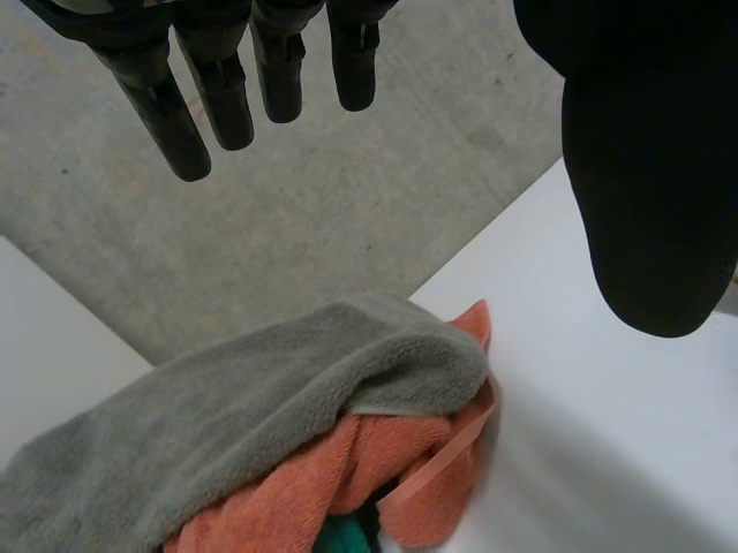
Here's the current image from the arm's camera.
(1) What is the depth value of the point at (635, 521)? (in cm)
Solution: 21.5 centimetres, roughly.
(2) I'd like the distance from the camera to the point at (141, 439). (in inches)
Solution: Its depth is about 13.7 inches.
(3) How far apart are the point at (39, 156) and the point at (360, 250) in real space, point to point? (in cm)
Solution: Somewhere around 45.8 centimetres.
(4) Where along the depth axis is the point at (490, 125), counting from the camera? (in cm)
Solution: It's 67.7 centimetres away.
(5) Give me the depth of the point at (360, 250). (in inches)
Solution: The point at (360, 250) sits about 27.2 inches away.
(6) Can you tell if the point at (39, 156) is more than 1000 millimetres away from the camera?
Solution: No
